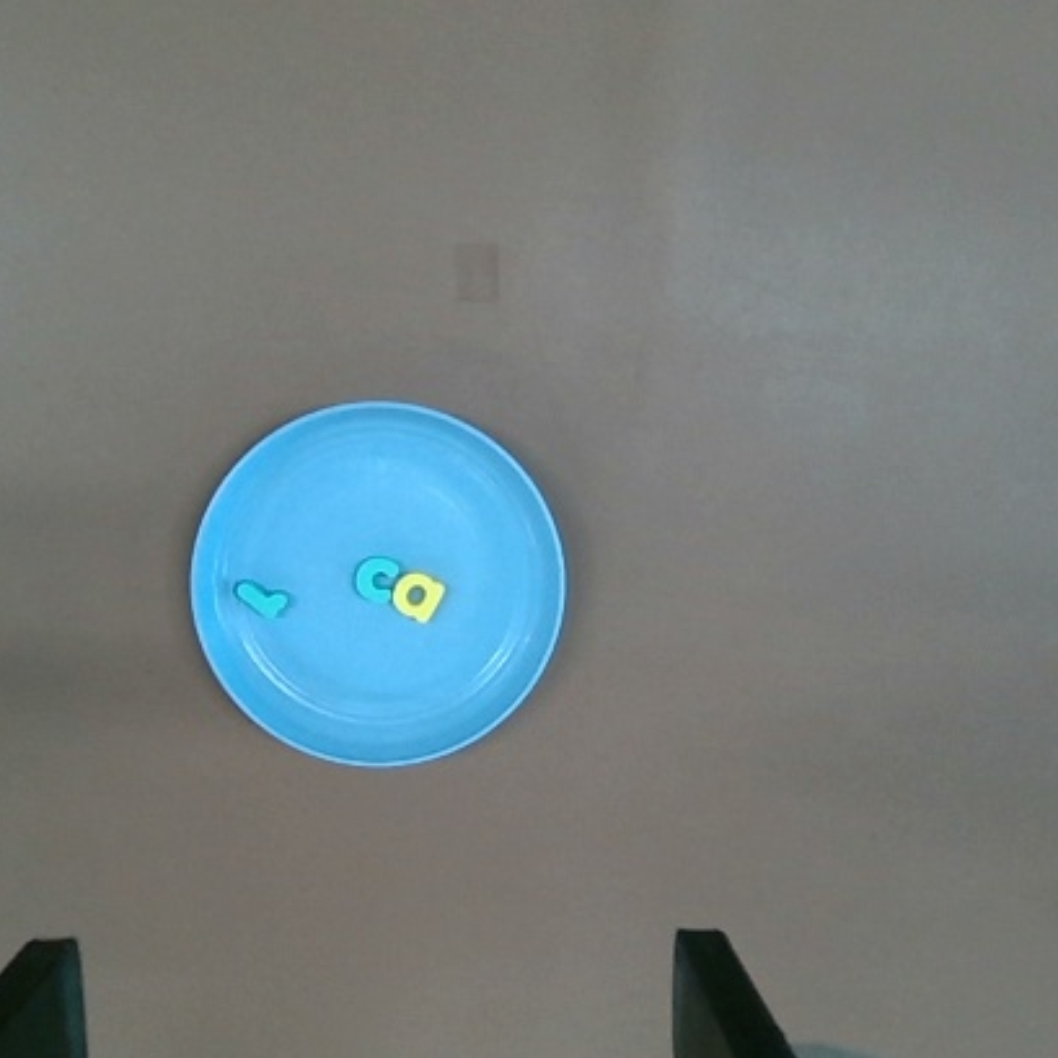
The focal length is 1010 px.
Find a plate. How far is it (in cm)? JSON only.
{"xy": [366, 704], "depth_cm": 56.0}
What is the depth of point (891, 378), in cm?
55.2
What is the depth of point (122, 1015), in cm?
59.3
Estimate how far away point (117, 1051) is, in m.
0.597
